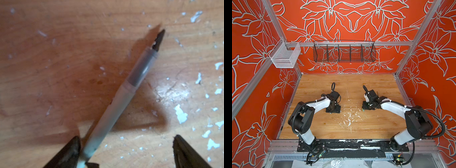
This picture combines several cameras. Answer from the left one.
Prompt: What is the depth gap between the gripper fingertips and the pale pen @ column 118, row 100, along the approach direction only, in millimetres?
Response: Roughly 8 millimetres.

